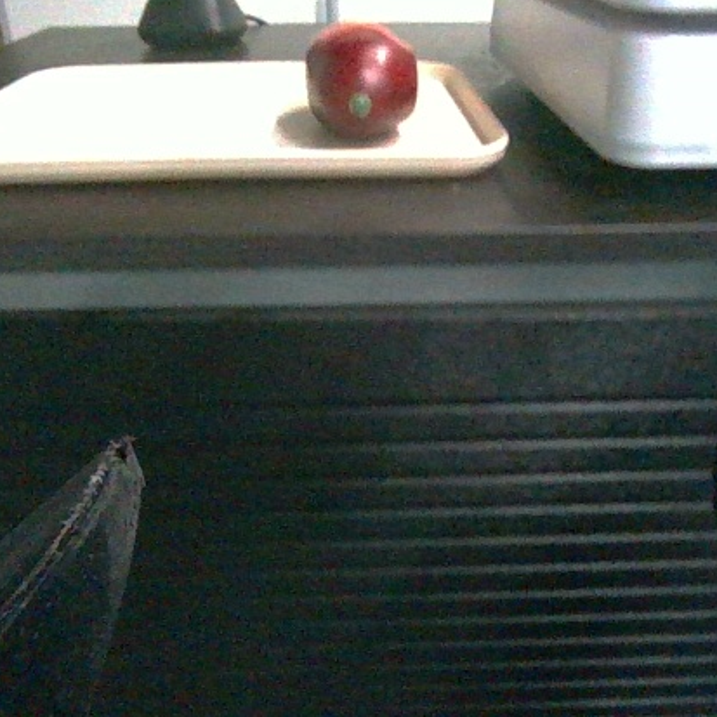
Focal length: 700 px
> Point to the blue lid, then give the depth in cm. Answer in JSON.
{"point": null, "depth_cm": null}
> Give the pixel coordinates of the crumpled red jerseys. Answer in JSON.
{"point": null}
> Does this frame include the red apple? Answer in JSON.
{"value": true}
